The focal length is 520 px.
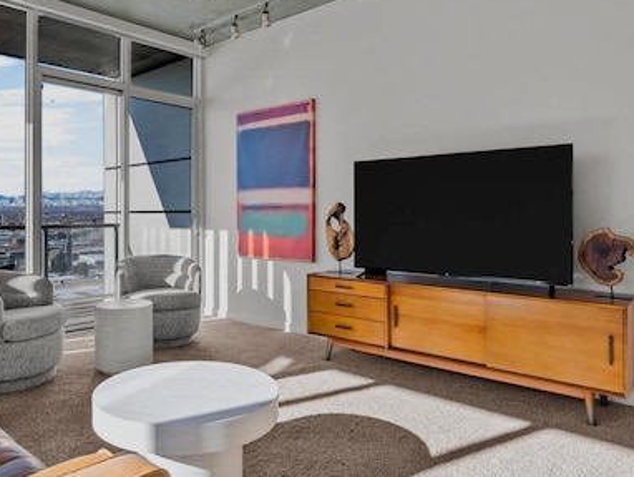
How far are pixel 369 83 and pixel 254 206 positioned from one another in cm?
176

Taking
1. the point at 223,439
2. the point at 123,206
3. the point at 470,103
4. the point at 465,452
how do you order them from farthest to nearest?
1. the point at 123,206
2. the point at 470,103
3. the point at 465,452
4. the point at 223,439

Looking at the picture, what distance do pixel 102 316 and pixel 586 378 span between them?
308 centimetres

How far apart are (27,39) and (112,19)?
0.89m

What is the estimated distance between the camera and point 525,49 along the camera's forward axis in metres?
3.74

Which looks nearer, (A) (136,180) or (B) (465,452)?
(B) (465,452)

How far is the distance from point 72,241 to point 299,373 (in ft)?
9.34

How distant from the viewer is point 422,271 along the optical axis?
3.98m

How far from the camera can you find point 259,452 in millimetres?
2617

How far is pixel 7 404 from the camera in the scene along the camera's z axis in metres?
3.11

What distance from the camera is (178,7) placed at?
4819 mm

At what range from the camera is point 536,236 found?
3.47m

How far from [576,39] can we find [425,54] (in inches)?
43.4

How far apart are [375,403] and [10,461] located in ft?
7.24

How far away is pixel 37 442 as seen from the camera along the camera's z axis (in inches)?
102

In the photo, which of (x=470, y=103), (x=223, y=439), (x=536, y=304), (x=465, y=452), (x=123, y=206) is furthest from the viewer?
(x=123, y=206)

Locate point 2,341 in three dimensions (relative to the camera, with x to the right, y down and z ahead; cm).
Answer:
(-200, 65, 321)

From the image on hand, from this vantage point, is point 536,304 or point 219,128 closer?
point 536,304

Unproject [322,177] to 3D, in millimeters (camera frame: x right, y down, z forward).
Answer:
(40, -586, 4930)

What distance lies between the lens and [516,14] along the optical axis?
3761mm

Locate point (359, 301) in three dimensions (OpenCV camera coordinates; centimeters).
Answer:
(30, 47, 404)

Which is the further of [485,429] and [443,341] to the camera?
[443,341]

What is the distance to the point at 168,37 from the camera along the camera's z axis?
5485 mm
